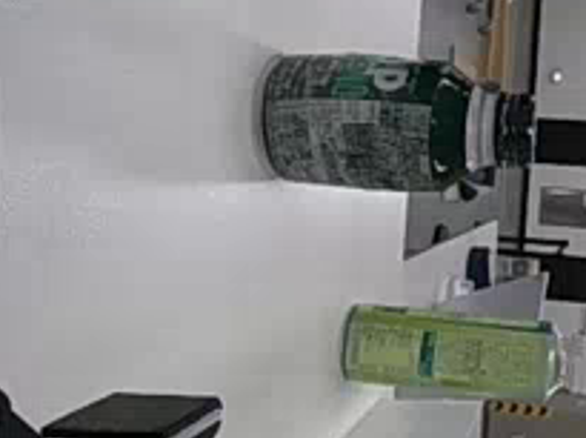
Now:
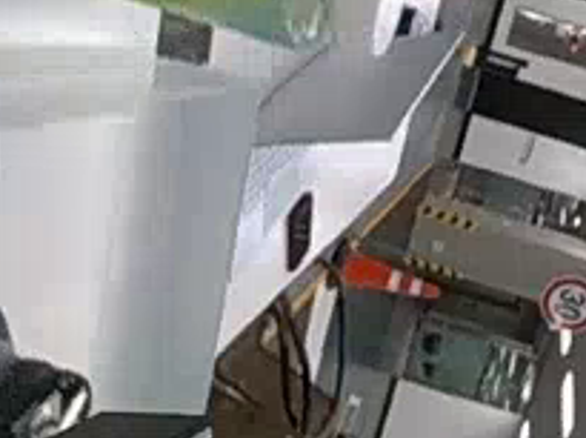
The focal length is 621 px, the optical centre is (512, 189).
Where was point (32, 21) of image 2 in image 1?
[358, 402]
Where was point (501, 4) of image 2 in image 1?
[527, 190]
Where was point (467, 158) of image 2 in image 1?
hidden
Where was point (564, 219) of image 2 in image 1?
out of view
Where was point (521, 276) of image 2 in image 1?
out of view
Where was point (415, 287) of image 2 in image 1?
out of view
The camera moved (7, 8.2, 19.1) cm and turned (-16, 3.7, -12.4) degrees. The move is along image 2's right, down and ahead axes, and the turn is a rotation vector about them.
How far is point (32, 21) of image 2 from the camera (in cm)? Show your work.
Same point in image 1: (358, 402)
Lens distortion: too large to triangulate
Depth by eye ≈ 30.8 cm
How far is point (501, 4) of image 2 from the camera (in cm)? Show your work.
Same point in image 1: (527, 190)
Lens distortion: small
Without the rotation = (527, 190) rotated by (16, -3.7, 12.4) degrees = (505, 12)
Shift in y = 12 - 4 = 8 px, too small to triangulate
Depth by eye ≈ 1042.5 cm
